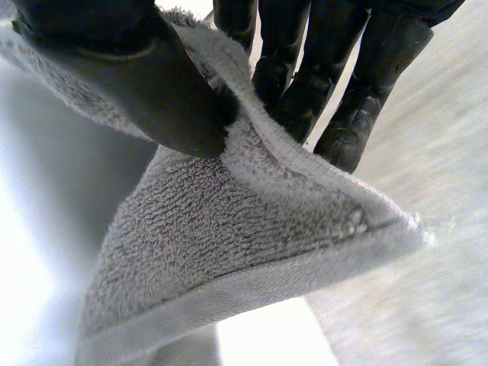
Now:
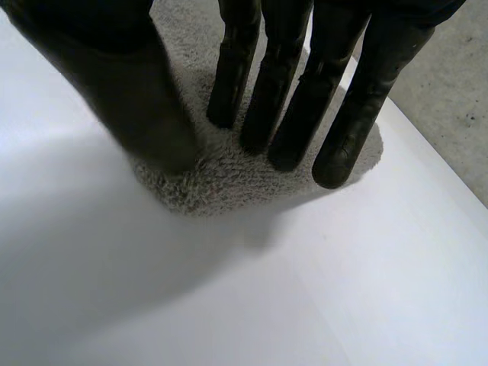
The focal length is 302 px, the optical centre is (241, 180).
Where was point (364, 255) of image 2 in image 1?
out of view
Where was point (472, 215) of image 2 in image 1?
out of view
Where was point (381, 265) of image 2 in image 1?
out of view
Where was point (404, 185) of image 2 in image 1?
[232, 356]
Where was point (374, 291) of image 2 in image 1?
out of view
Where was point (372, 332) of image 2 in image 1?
out of view
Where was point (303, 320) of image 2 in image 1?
out of view
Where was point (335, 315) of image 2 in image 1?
out of view
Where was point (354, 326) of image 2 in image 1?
out of view
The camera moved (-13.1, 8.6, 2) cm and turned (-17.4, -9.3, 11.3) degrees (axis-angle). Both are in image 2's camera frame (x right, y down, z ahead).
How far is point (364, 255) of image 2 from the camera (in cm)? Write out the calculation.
Match in image 1: out of view, so can't triangulate
Depth by eye ~ 26.4 cm
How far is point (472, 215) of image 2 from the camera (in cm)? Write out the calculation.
Match in image 1: out of view, so can't triangulate
Depth by eye ~ 47.3 cm
